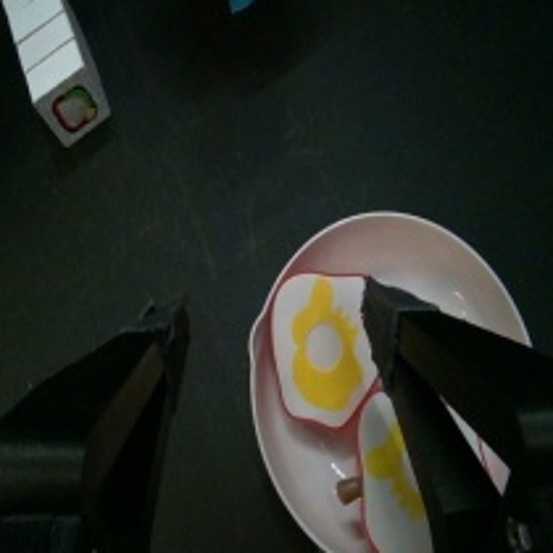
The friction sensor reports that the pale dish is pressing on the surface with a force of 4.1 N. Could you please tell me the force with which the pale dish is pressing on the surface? It is 4.1 N.
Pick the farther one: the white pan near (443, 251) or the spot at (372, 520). the white pan near (443, 251)
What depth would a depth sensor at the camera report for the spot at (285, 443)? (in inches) approximately 7.4 in
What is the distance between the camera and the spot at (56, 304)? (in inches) approximately 9.4 in
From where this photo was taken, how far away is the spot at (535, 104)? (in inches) approximately 9.1 in
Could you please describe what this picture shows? A black two-fingered gripper is positioned over a dark surface, with one finger above a pale oval dish holding toy-like pieces with red edges and white and yellow faces, while a white block-like object lies at the upper left.
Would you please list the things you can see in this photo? A pale oval dish, toy-like pieces with white and yellow faces, a white block-like object, a small bit of something blue, black gripper fingers and a dark surface.
